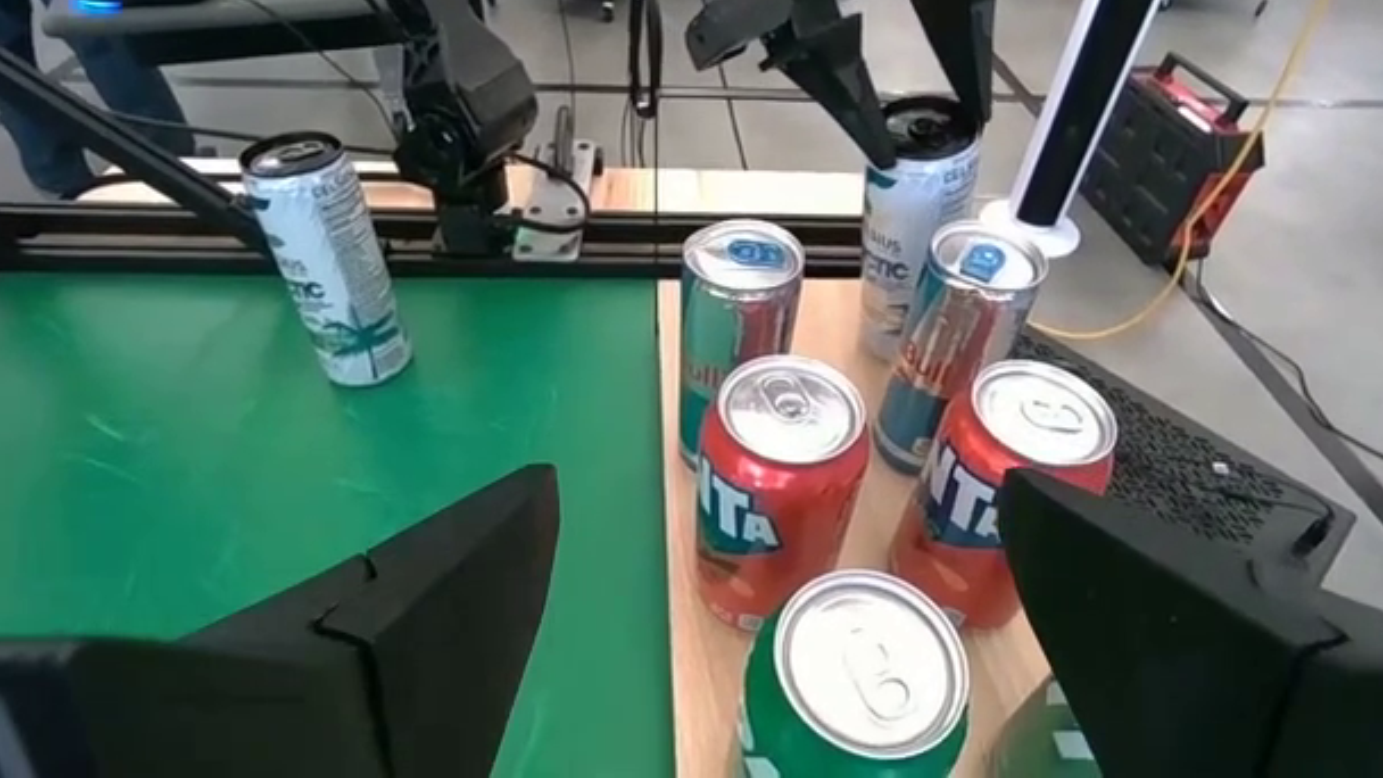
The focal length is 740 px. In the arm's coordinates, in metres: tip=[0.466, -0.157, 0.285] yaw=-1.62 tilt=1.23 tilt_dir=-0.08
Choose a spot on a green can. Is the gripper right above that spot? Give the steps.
Green can: pixel (854, 697)
Where the gripper would land: below the image
Error right in the image: about 0.035 m
Error up in the image: about 0.022 m
Image right, in the arm's axes = (cos(yaw), sin(yaw)) = (cos(-1.62), sin(-1.62)) = (-0.049, -0.999)
Image up, in the arm's axes = (-sin(yaw), cos(yaw)) = (0.999, -0.049)
Move = error right * image right + error up * image up = 0.035 * (-0.049, -0.999) + 0.022 * (0.999, -0.049) = (0.020, -0.036) m
Goal = tip + move = (0.466, -0.157) + (0.020, -0.036) = (0.486, -0.193) m
Distance to move = sqrt(0.020^2 + (-0.036)^2) = 0.041 m
Lined up (within 0.02 m)? 0.041 >= 0.02, so no
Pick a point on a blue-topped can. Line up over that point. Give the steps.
Blue-topped can: pixel (986, 269)
Where the gripper would land: below the image
Error right in the image: about 0.115 m
Error up in the image: about 0.204 m
Image right, in the arm's axes = (cos(yaw), sin(yaw)) = (cos(-1.62), sin(-1.62)) = (-0.049, -0.999)
Image up, in the arm's axes = (-sin(yaw), cos(yaw)) = (0.999, -0.049)
Move = error right * image right + error up * image up = 0.115 * (-0.049, -0.999) + 0.204 * (0.999, -0.049) = (0.198, -0.125) m
Goal = tip + move = (0.466, -0.157) + (0.198, -0.125) = (0.664, -0.282) m
Distance to move = sqrt(0.198^2 + (-0.125)^2) = 0.234 m
Lined up to begin with (within 0.02 m)? 0.234 >= 0.02, so no
